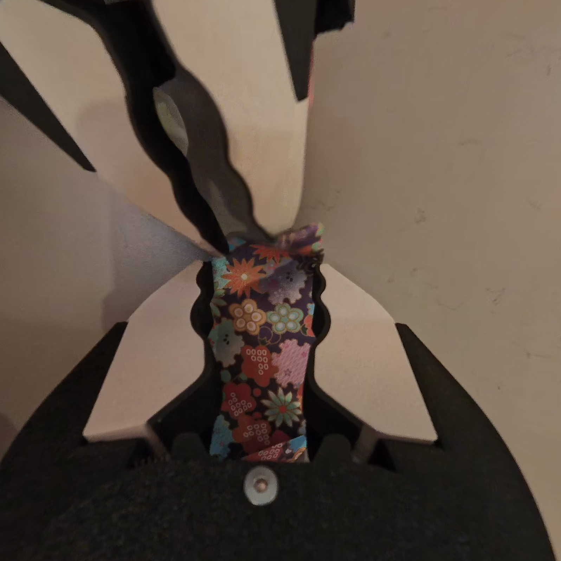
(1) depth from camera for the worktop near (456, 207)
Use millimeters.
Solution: About 153 mm
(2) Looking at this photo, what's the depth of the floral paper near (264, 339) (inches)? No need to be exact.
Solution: About 6 in
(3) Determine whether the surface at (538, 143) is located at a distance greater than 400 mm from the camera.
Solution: No
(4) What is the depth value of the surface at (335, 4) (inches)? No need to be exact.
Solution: About 3 in
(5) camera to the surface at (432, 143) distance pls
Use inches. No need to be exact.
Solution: About 6 in
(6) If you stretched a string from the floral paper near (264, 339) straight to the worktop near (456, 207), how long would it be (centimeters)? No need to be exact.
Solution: About 12 cm
